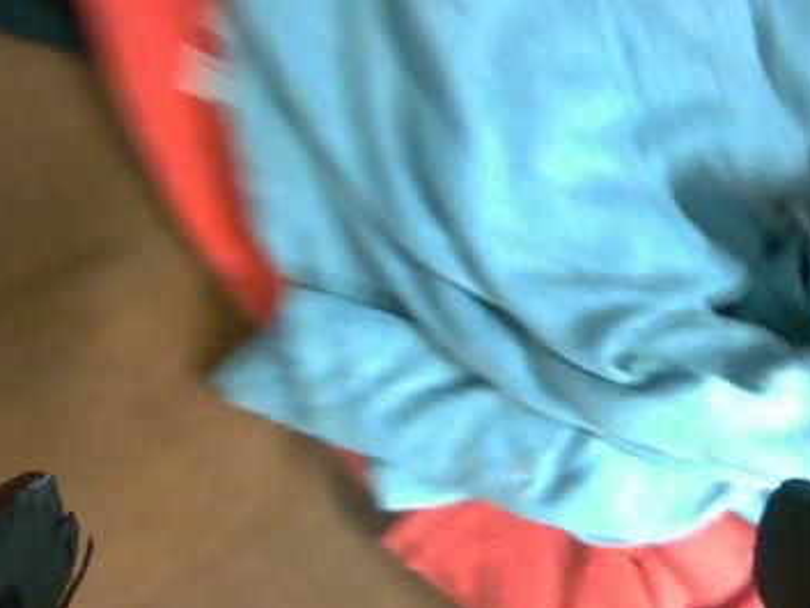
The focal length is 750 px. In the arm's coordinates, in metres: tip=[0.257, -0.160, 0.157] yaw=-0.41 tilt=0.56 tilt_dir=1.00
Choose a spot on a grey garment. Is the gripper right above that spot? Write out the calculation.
Grey garment: at (675, 99)
Going straight down, the gripper lands at: (369, 415)
Gap right in the picture ~ 0.104 m
Gap up in the picture ~ 0.104 m
Picture right, in the arm's axes = (cos(yaw), sin(yaw)) = (cos(-0.41), sin(-0.41)) = (0.917, -0.399)
Picture up, in the arm's axes = (-sin(yaw), cos(yaw)) = (0.399, 0.917)
Move = gap right * picture right + gap up * picture up = 0.104 * (0.917, -0.399) + 0.104 * (0.399, 0.917) = (0.137, 0.054) m
New position = tip + move = (0.257, -0.160) + (0.137, 0.054) = (0.394, -0.106) m
Length of the move = sqrt(0.137**2 + 0.054**2) = 0.147 m
Lined up (within 0.02 m)? 0.147 >= 0.02, so no
